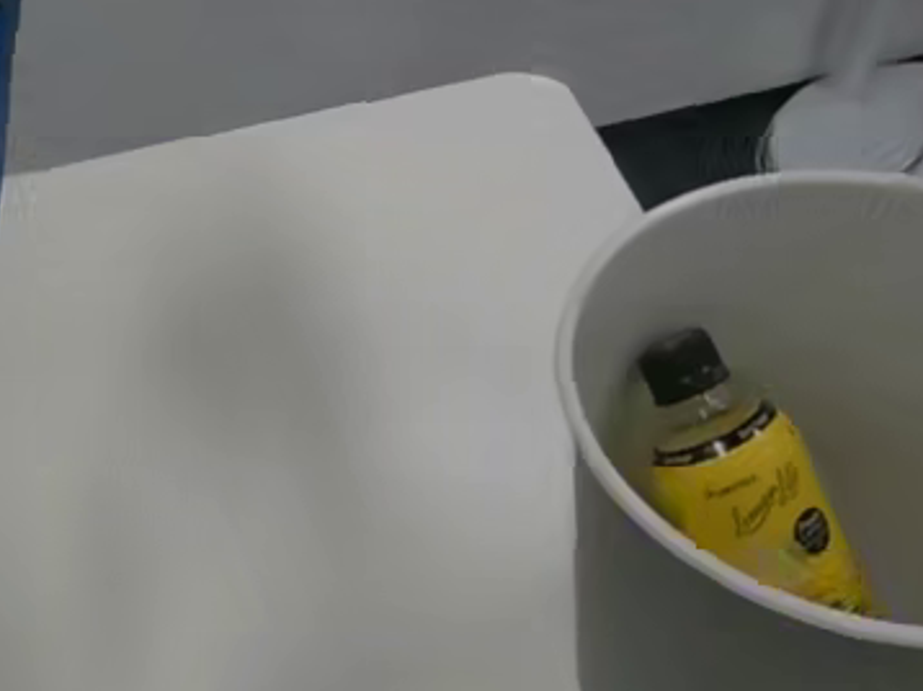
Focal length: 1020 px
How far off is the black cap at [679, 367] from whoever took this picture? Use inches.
16.4 inches
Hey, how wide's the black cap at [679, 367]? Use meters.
0.030 meters
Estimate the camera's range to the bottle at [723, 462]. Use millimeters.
407 millimeters
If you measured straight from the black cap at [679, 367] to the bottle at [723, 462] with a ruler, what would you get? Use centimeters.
4.3 centimeters
